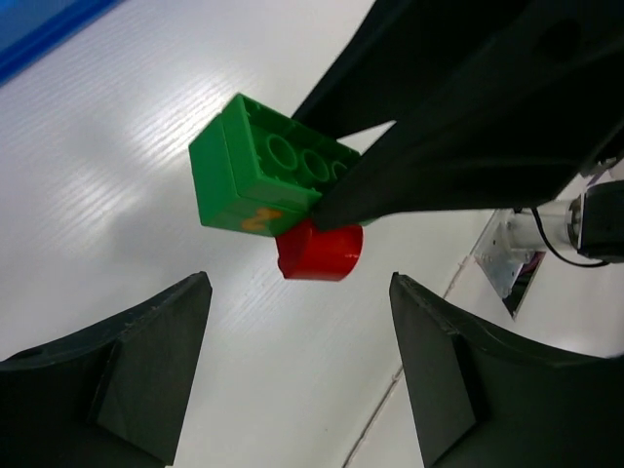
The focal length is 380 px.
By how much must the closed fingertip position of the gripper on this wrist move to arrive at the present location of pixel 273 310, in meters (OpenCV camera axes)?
(-0.029, 0.046, 0.176)

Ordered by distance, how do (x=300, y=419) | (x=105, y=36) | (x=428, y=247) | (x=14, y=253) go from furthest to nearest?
(x=428, y=247)
(x=300, y=419)
(x=105, y=36)
(x=14, y=253)

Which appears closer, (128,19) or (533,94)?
(533,94)

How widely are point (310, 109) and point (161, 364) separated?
0.091 m

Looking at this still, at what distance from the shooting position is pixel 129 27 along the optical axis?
0.881ft

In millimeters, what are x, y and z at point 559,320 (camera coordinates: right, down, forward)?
(379, 134, 590)

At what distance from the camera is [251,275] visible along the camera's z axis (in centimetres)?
31.5

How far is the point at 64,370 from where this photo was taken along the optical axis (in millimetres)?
64

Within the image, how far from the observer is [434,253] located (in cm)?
43.9

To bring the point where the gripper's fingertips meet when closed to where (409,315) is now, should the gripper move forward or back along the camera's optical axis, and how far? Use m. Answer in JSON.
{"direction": "back", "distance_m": 0.032}

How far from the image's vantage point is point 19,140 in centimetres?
23.3

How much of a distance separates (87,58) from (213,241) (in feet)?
0.494

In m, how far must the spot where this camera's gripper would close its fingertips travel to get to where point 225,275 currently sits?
0.167

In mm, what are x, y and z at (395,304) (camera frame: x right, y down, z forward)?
(29, 25, 137)

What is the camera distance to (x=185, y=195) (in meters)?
0.287

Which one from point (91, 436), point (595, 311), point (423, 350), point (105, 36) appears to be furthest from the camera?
point (595, 311)

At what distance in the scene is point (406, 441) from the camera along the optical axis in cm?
40.1

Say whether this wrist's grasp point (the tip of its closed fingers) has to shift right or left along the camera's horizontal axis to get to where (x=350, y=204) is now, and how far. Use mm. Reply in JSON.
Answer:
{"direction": "right", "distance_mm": 17}

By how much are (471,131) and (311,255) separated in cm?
6.5

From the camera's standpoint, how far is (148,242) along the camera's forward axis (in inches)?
10.72

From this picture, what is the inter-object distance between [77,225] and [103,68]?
10.9 centimetres

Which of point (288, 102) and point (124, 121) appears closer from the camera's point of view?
point (124, 121)

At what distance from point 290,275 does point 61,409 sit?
0.268 feet

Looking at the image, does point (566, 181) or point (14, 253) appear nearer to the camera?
point (566, 181)

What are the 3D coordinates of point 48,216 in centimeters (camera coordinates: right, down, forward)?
(-17.0, -1.1, 24.0)

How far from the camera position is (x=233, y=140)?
110 millimetres

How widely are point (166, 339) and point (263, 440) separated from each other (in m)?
0.255
